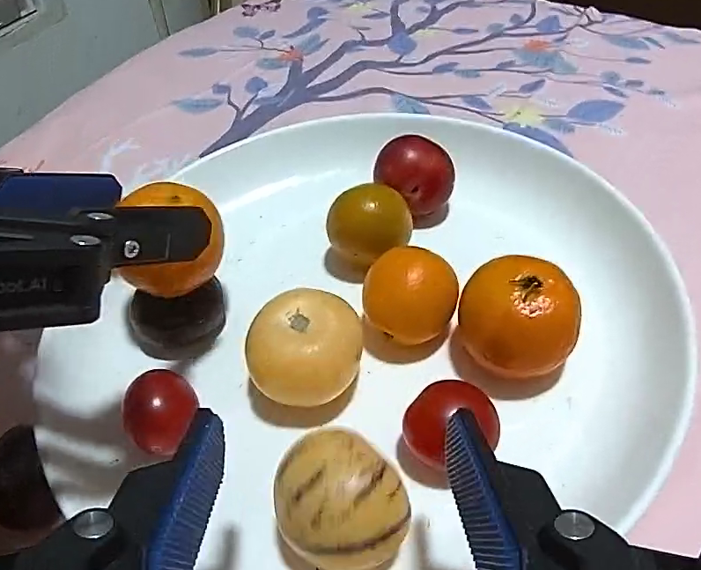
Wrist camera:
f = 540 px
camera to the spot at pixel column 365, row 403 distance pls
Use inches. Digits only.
7.8
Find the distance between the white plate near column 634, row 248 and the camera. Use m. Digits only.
0.205
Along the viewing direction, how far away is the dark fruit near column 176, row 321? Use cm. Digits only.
21.2
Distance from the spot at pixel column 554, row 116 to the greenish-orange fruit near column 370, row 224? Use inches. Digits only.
8.1
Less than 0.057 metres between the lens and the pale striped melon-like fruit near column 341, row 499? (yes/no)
no
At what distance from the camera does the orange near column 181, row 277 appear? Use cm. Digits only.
19.9
